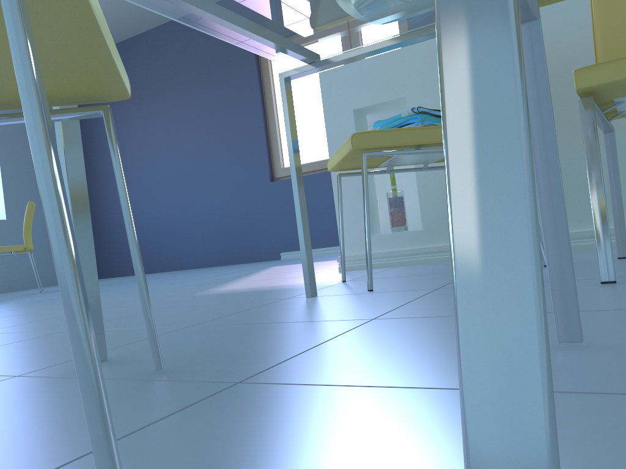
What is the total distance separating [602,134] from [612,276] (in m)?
0.94

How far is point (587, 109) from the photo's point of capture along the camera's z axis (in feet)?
3.12

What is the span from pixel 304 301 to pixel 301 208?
230 mm

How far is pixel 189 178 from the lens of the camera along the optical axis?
5.41 meters

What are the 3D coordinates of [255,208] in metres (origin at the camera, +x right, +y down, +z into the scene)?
(-0.53, -0.24, 5.03)

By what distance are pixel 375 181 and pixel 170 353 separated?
1684 mm

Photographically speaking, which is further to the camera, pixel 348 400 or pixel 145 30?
pixel 145 30

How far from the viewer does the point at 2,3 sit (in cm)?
29

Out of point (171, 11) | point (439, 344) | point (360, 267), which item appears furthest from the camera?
point (360, 267)

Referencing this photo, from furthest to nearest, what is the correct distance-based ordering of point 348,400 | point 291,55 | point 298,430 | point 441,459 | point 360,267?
point 360,267, point 291,55, point 348,400, point 298,430, point 441,459

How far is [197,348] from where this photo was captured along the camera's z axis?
80 cm

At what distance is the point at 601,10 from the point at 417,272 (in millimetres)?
835

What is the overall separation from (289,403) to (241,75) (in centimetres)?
489

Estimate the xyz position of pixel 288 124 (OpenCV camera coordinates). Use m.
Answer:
(-0.06, -0.27, 1.32)

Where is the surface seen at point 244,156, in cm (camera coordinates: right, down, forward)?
(-64, -73, 507)

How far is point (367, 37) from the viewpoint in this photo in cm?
123

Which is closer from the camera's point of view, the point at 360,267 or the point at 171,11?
the point at 171,11

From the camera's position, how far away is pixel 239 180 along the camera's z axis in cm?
510

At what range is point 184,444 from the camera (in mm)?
398

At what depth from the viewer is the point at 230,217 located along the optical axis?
518 cm

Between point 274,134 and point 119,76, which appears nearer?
point 119,76

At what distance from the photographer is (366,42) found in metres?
1.26

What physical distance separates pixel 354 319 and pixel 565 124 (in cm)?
122
